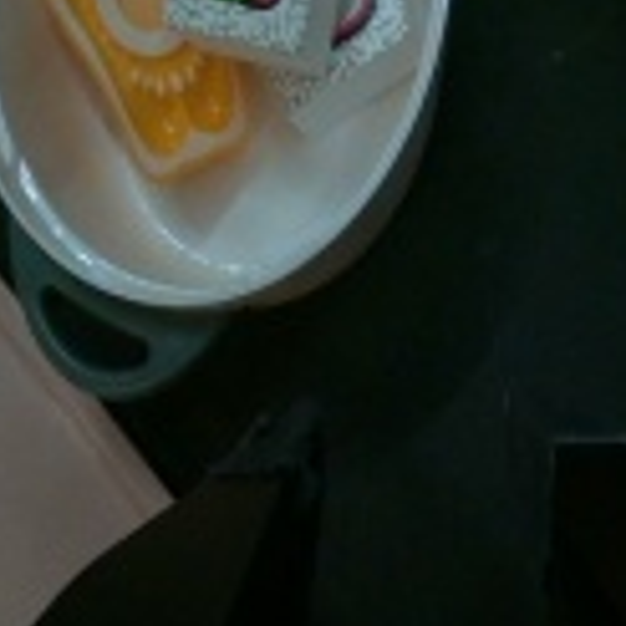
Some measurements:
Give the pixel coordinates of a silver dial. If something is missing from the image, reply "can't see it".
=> can't see it
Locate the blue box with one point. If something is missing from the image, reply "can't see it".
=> can't see it
What's the distance to the white bowl at 27,297 from the camera position, in cm? A rough figure will do. If something is missing from the image, reply "can't see it".
=> 21 cm
Camera-to-pixel 424,89 range, in cm? A rough figure will do.
=> 18 cm
pixel 2,516 further than 62 cm from cam
Reply YES or NO.
=> NO
